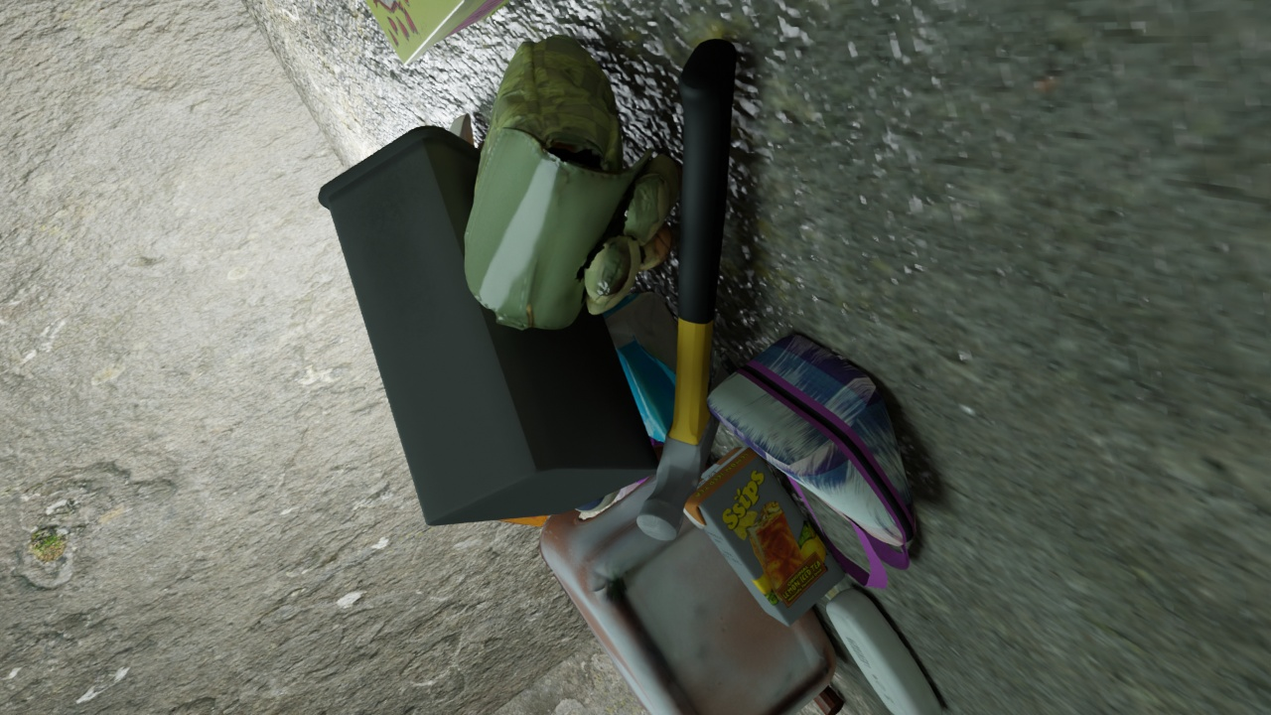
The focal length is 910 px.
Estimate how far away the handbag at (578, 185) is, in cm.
51.4
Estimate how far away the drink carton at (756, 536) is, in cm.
71.2
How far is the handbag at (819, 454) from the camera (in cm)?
53.9
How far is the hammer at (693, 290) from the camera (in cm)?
51.8
